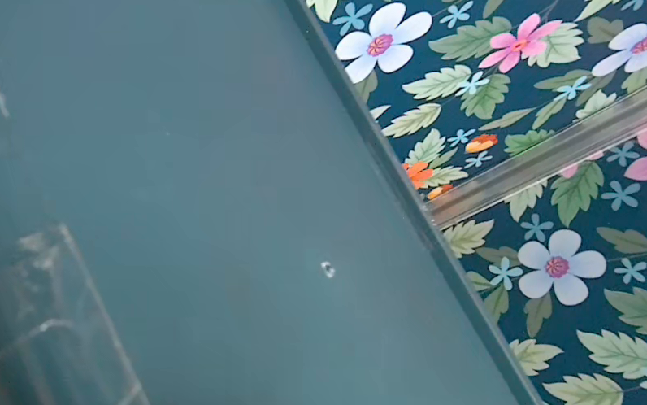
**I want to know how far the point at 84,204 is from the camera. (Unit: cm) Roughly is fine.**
From the viewpoint of this photo, the point at 84,204 is 8 cm away.

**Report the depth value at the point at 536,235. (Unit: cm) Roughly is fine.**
The point at 536,235 appears at a camera distance of 87 cm.

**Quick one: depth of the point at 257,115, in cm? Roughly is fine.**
The z-distance from the camera to the point at 257,115 is 15 cm.

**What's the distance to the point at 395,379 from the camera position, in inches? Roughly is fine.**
The z-distance from the camera to the point at 395,379 is 6 in.

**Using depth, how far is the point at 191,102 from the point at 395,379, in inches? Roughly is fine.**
The straight-line distance between the point at 191,102 and the point at 395,379 is 3 in.

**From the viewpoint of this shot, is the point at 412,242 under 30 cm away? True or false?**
true

